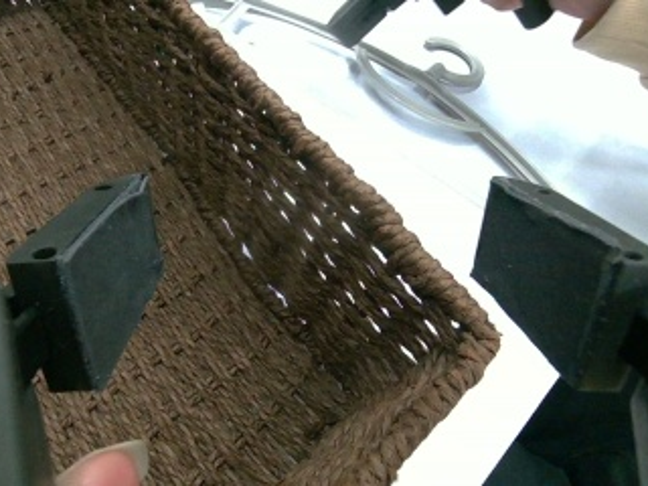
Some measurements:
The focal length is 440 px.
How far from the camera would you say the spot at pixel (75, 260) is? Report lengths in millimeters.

71 mm.

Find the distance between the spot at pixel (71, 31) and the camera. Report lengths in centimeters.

29.6 cm.

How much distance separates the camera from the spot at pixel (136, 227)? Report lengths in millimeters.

93 mm.

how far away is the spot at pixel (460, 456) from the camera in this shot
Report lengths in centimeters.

22.9 cm.

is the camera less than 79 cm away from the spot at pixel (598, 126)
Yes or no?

Yes.

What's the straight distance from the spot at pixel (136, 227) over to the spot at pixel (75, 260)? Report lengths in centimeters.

2.3 cm.

